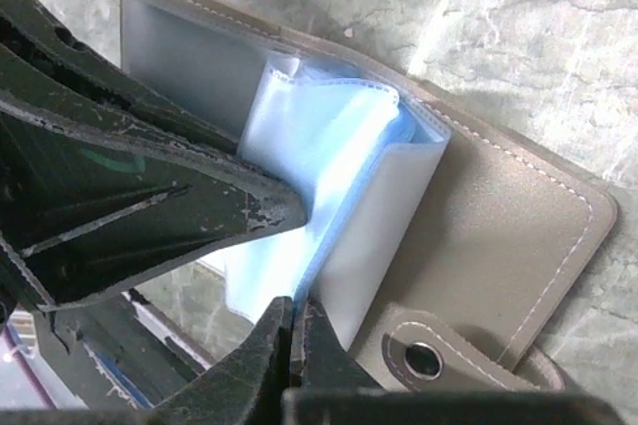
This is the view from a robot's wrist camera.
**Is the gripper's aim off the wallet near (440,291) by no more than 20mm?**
no

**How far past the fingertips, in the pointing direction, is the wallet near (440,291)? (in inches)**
approx. 0.3in

